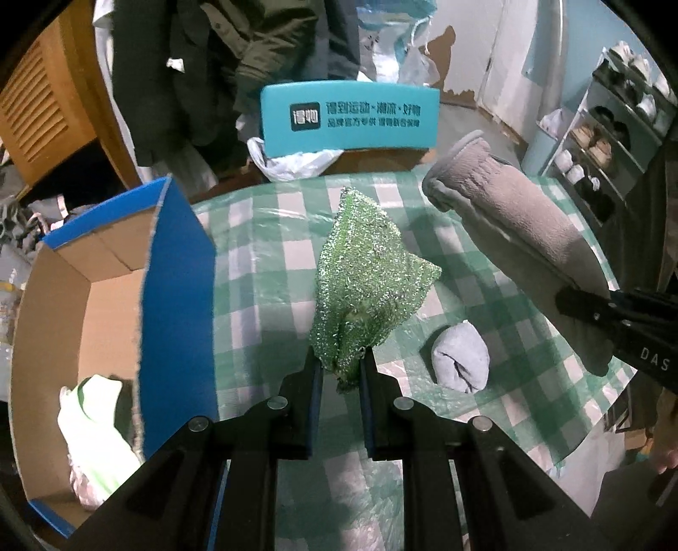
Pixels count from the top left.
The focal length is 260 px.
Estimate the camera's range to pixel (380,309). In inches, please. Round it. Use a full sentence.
The distance from the camera to pixel (380,309) is 5 in.

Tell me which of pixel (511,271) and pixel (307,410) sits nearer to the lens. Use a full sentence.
From the camera's viewpoint, the closer of pixel (511,271) and pixel (307,410) is pixel (307,410).

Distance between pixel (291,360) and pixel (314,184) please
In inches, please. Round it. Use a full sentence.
distance from pixel (291,360) to pixel (314,184) is roughly 8 in

